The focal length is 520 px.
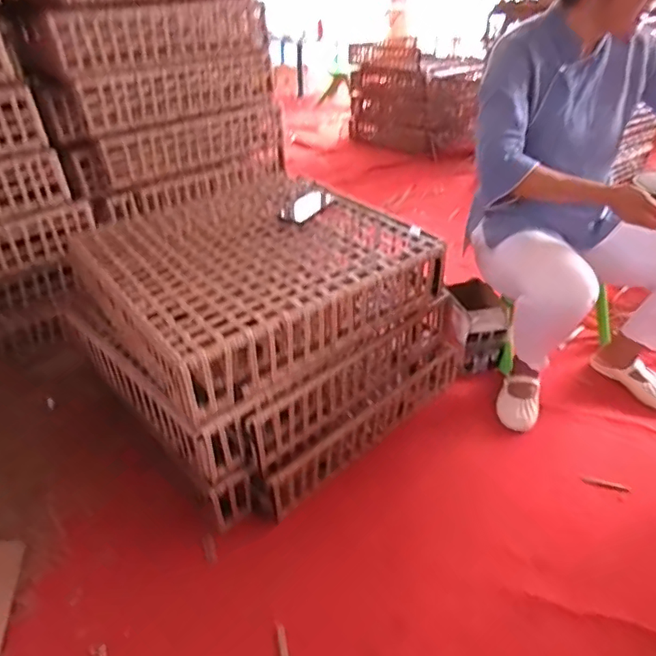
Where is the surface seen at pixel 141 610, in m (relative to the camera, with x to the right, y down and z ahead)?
(-0.346, 0.524, 0.968)

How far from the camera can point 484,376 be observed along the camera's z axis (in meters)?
1.498

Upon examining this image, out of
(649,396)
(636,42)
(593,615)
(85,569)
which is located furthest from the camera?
(649,396)

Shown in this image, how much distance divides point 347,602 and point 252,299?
1.934 feet

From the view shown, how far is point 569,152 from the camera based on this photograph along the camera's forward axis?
1240 mm

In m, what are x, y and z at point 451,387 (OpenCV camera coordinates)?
(0.346, 0.165, 1.440)

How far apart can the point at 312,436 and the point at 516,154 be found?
29.49 inches

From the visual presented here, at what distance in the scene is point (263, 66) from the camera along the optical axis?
1.580m

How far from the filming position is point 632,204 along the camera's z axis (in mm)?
1066

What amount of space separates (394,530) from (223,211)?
0.910 metres

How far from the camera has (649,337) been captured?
1267 millimetres

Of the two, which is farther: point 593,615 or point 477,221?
point 477,221

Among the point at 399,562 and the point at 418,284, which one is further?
the point at 418,284

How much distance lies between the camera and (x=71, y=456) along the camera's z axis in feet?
4.040

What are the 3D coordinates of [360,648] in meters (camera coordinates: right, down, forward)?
(0.057, 0.562, 0.906)

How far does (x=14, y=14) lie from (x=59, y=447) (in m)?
1.004

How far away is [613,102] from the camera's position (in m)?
1.189

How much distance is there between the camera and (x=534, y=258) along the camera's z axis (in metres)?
1.060

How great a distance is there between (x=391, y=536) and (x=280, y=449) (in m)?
0.286

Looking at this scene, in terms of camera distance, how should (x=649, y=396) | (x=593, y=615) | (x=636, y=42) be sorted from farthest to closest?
1. (x=649, y=396)
2. (x=636, y=42)
3. (x=593, y=615)

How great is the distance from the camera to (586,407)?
1338 mm

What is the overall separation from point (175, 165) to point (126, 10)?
0.399m
